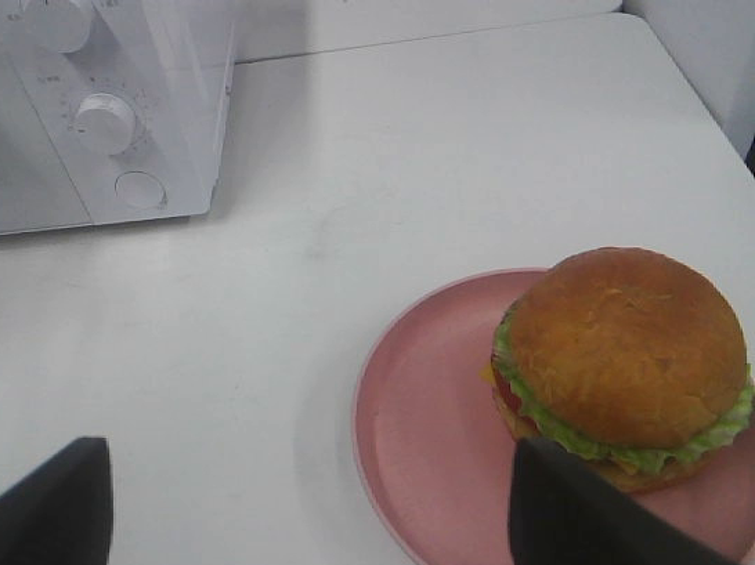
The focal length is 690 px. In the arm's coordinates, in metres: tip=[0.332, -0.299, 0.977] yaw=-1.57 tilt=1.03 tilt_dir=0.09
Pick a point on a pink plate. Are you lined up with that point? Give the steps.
Pink plate: at (423, 457)
Where the gripper would land if lowered straight down: below the picture
Offset right in the picture ≈ 0.033 m
Offset up in the picture ≈ 0.118 m
Picture right, in the arm's axes = (cos(yaw), sin(yaw)) = (cos(-1.57), sin(-1.57)) = (0.001, -1.000)
Picture up, in the arm's axes = (-sin(yaw), cos(yaw)) = (1.000, 0.001)
Move = offset right · picture right + offset up · picture up = 0.033 · (0.001, -1.000) + 0.118 · (1.000, 0.001) = (0.118, -0.033) m
Target = tip + move = (0.332, -0.299) + (0.118, -0.033) = (0.450, -0.332) m
Distance to move = √(0.118² + (-0.033)²) = 0.123 m
Lined up (within 0.02 m)? 0.123 ≥ 0.02, so no
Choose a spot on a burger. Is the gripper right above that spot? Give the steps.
Burger: at (625, 362)
Where the gripper would land if lowered straight down: below the picture
Offset right in the picture ≈ 0.119 m
Offset up in the picture ≈ 0.116 m
Picture right, in the arm's axes = (cos(yaw), sin(yaw)) = (cos(-1.57), sin(-1.57)) = (0.001, -1.000)
Picture up, in the arm's axes = (-sin(yaw), cos(yaw)) = (1.000, 0.001)
Move = offset right · picture right + offset up · picture up = 0.119 · (0.001, -1.000) + 0.116 · (1.000, 0.001) = (0.116, -0.119) m
Target = tip + move = (0.332, -0.299) + (0.116, -0.119) = (0.448, -0.418) m
Distance to move = √(0.116² + (-0.119)²) = 0.166 m
Lined up (within 0.02 m)? 0.166 ≥ 0.02, so no
